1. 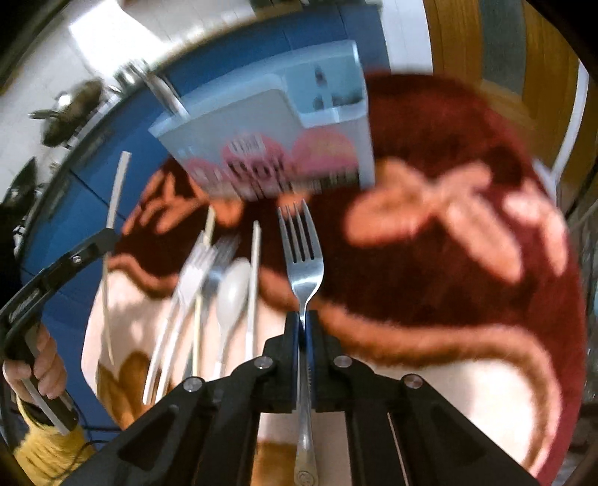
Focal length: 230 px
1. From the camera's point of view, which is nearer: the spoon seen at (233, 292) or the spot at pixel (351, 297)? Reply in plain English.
Of the two, the spoon seen at (233, 292) and the spot at pixel (351, 297), the one nearest the camera is the spot at pixel (351, 297).
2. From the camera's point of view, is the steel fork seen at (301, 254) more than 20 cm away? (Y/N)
N
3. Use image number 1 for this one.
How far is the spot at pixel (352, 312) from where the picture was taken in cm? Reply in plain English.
From where the picture was taken, the spot at pixel (352, 312) is about 13.5 cm away.
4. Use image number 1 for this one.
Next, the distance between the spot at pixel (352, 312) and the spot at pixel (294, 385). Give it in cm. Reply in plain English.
Between the spot at pixel (352, 312) and the spot at pixel (294, 385), the distance is 7.4 cm.
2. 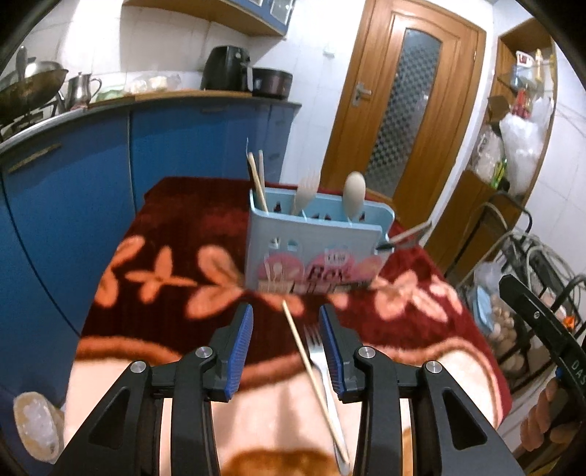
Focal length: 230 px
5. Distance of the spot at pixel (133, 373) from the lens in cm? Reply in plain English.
The spot at pixel (133, 373) sits 5.9 cm from the camera.
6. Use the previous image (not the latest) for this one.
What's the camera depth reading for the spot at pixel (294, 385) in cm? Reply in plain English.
The depth of the spot at pixel (294, 385) is 7.0 cm.
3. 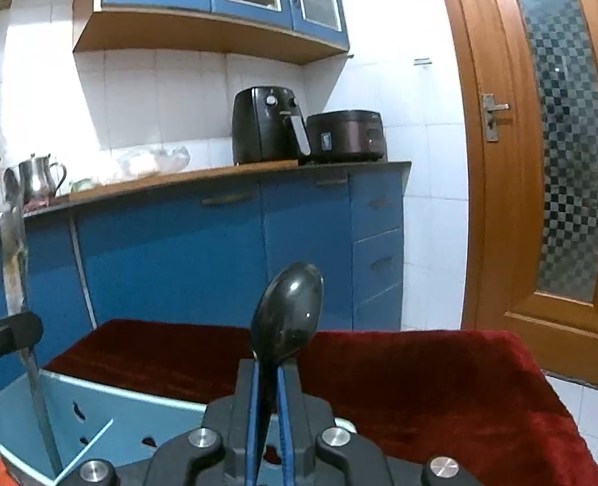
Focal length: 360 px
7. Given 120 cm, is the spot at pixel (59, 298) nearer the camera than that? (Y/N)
Y
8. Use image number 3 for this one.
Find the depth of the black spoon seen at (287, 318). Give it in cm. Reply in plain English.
From where the picture was taken, the black spoon seen at (287, 318) is about 12.3 cm away.
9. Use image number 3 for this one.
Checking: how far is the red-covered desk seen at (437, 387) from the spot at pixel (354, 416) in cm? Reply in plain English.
The spot at pixel (354, 416) lies at a distance from the red-covered desk seen at (437, 387) of about 8.4 cm.
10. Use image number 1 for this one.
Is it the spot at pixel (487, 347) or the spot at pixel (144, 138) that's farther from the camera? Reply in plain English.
Of the two, the spot at pixel (487, 347) and the spot at pixel (144, 138), the farther is the spot at pixel (144, 138).
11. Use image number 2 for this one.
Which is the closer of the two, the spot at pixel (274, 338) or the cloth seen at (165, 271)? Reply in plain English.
Looking at the spot at pixel (274, 338) and the cloth seen at (165, 271), what sits nearer the lens is the spot at pixel (274, 338).
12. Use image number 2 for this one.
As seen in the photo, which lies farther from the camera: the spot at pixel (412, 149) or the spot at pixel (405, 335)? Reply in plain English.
Between the spot at pixel (412, 149) and the spot at pixel (405, 335), the greater distance from the camera belongs to the spot at pixel (412, 149).
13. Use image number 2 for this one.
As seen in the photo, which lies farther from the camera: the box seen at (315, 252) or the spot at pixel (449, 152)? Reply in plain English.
When the box seen at (315, 252) and the spot at pixel (449, 152) are compared by camera distance, the farther is the spot at pixel (449, 152).
